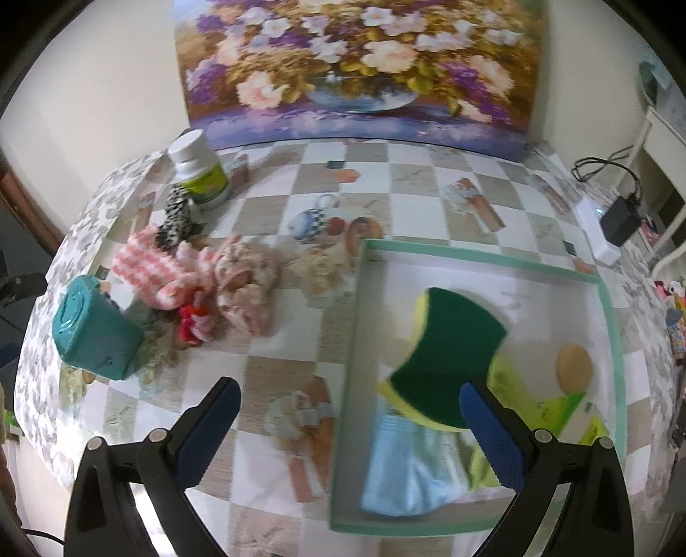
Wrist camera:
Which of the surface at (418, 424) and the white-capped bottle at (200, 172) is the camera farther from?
The white-capped bottle at (200, 172).
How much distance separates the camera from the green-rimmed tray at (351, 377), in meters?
0.198 meters.
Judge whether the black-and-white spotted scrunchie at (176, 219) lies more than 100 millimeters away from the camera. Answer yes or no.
Yes.
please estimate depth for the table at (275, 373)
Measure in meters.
0.206 meters.
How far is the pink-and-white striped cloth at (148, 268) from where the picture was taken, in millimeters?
237 millimeters.
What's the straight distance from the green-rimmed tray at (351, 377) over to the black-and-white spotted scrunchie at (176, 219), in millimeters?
256 millimeters.
